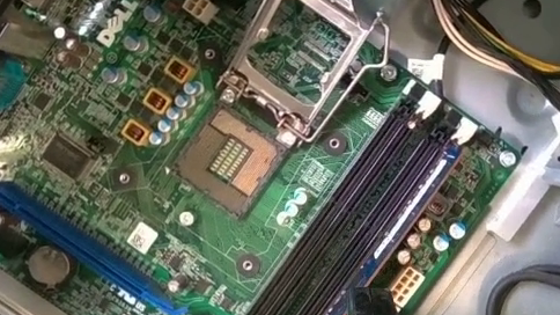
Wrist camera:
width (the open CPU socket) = 1.6 inches
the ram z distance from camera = 8.3 inches
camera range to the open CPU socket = 8.9 inches
